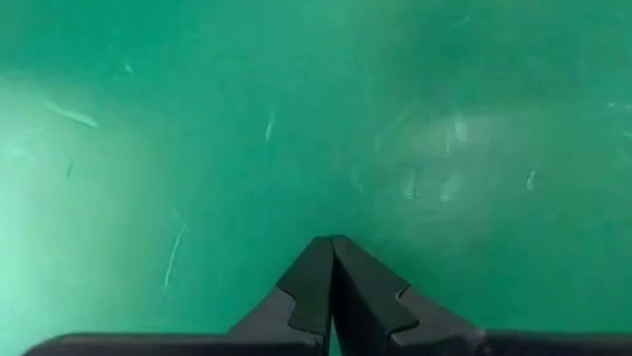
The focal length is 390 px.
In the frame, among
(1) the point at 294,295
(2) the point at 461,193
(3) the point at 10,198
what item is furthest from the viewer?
(3) the point at 10,198

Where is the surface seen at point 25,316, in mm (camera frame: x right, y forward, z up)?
(-85, 108, -41)

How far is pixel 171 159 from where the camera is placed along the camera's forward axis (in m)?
0.106

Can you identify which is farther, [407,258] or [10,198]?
[10,198]

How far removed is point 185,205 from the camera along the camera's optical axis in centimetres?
10.3

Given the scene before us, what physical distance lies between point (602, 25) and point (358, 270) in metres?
0.076

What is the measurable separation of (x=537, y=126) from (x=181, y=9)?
96 mm

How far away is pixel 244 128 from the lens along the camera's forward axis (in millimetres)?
103

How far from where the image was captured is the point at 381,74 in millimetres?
97

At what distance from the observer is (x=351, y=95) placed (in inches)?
3.86

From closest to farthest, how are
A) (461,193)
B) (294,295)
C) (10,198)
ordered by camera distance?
(294,295), (461,193), (10,198)

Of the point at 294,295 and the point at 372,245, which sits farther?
the point at 372,245

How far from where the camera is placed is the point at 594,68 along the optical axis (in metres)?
0.088

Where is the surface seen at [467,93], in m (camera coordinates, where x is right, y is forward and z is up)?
(0.035, 0.093, 0.020)

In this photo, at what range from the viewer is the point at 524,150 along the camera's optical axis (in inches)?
3.53

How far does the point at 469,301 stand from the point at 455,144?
1.42 inches

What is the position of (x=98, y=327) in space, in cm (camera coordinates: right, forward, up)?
(-6.0, 10.4, -4.1)

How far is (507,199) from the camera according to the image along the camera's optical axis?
3.52 inches

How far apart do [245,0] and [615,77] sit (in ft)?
0.294

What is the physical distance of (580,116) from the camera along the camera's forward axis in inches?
3.46

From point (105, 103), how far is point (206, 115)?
33mm

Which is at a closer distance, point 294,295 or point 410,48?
point 294,295

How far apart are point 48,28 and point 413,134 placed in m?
0.114
